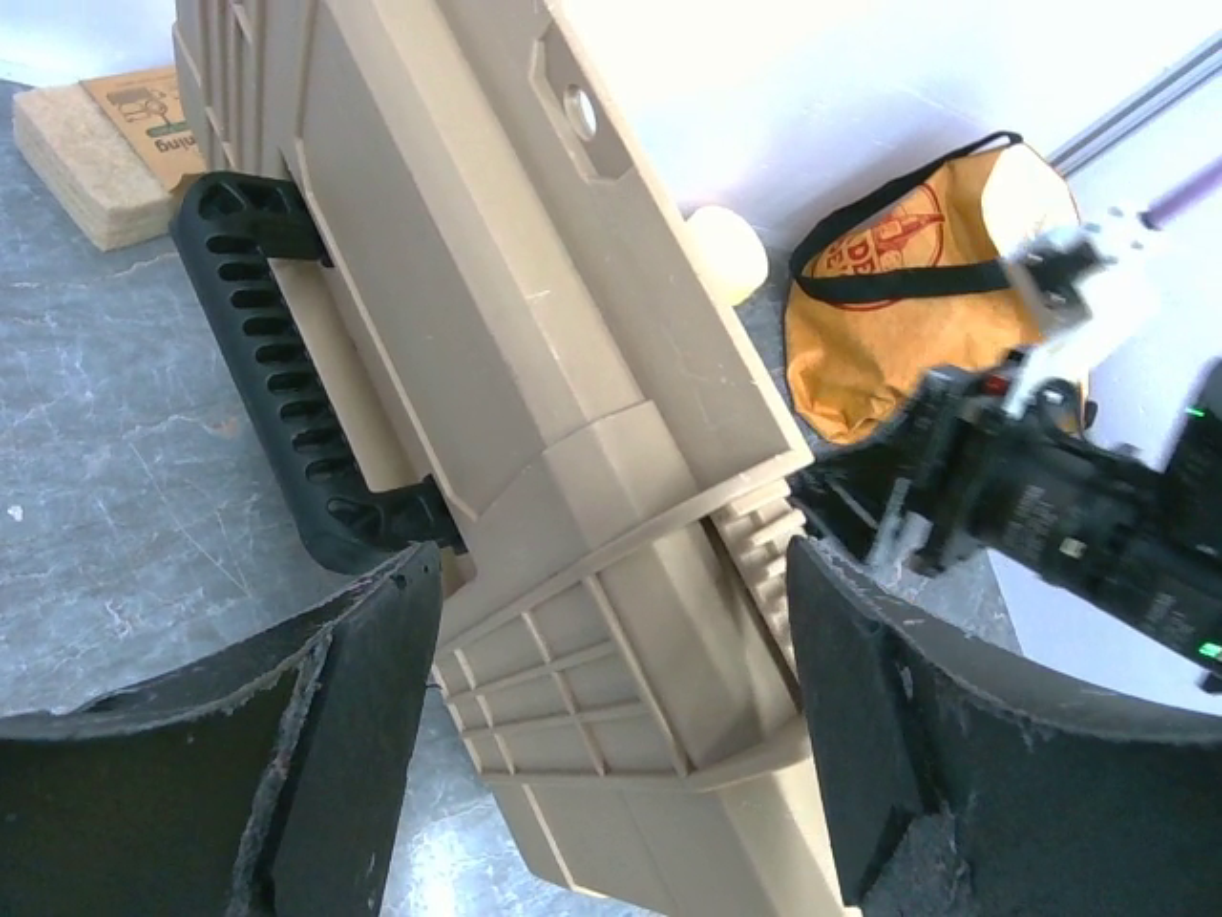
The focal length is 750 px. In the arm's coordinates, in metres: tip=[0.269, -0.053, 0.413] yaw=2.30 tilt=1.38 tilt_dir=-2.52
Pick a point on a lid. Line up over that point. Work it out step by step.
Lid: at (575, 497)
Spot straight below the gripper: (298, 759)
Offset right in the picture ≈ 0.003 m
Offset up in the picture ≈ 0.024 m
Picture right, in the arm's axes = (cos(yaw), sin(yaw)) = (cos(2.30), sin(2.30)) = (-0.666, 0.746)
Picture up, in the arm's axes = (-sin(yaw), cos(yaw)) = (-0.746, -0.666)
Move = offset right · picture right + offset up · picture up = 0.003 · (-0.666, 0.746) + 0.024 · (-0.746, -0.666) = (-0.020, -0.014) m
New position = tip + move = (0.269, -0.053) + (-0.020, -0.014) = (0.249, -0.067) m
Distance to move = √((-0.020)² + (-0.014)²) = 0.024 m
Lined up to begin with (within 0.02 m)? 0.024 ≥ 0.02, so no
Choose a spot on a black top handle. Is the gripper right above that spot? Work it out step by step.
Black top handle: at (289, 365)
Spot straight below the gripper: (298, 759)
Offset right in the picture ≈ -0.063 m
Offset up in the picture ≈ 0.082 m
Picture right, in the arm's axes = (cos(yaw), sin(yaw)) = (cos(2.30), sin(2.30)) = (-0.666, 0.746)
Picture up, in the arm's axes = (-sin(yaw), cos(yaw)) = (-0.746, -0.666)
Move = offset right · picture right + offset up · picture up = -0.063 · (-0.666, 0.746) + 0.082 · (-0.746, -0.666) = (-0.019, -0.102) m
New position = tip + move = (0.269, -0.053) + (-0.019, -0.102) = (0.250, -0.155) m
Distance to move = √((-0.019)² + (-0.102)²) = 0.104 m
Lined up (within 0.02 m)? 0.104 ≥ 0.02, so no
